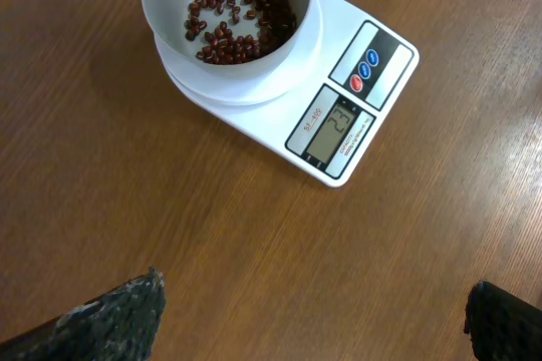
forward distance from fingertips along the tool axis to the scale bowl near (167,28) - 19.7 cm
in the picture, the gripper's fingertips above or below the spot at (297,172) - below
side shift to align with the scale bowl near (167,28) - 11.5 cm left
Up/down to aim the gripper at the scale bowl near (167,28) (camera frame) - up
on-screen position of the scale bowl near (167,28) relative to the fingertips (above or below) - above
